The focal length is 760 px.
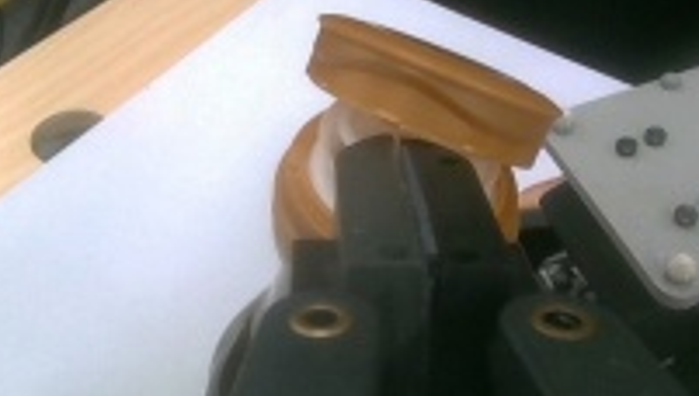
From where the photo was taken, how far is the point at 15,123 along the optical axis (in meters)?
0.46

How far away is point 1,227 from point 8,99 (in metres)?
0.12

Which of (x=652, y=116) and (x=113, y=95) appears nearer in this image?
(x=652, y=116)

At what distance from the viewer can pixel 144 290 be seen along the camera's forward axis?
1.222ft

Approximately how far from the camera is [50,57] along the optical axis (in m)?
0.50

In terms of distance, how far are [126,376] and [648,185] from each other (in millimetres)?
258

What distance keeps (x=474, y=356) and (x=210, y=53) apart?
0.44 metres

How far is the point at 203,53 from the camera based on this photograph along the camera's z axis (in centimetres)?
49.3

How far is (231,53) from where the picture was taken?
498 mm

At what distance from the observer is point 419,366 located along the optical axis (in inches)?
3.23

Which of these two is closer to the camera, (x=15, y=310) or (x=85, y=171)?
(x=15, y=310)

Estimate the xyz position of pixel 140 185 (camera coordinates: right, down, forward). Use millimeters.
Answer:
(-116, -7, 414)

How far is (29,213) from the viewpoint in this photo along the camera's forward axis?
39.1 cm

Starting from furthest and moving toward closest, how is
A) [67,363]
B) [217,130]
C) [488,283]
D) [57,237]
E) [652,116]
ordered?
[217,130] → [57,237] → [67,363] → [652,116] → [488,283]

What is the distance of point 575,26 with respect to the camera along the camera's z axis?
0.90 m

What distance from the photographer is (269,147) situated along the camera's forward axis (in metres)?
0.45

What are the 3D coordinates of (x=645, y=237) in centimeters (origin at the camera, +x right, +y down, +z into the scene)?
(5.9, 0.8, 15.5)

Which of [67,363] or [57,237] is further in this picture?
[57,237]

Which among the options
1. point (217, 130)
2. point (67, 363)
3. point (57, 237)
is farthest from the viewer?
point (217, 130)

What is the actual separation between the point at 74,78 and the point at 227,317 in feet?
0.73

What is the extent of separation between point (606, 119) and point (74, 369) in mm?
265

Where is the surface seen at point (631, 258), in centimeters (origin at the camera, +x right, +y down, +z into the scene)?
(5.6, 1.2, 15.4)

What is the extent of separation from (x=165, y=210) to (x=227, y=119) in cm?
7.9
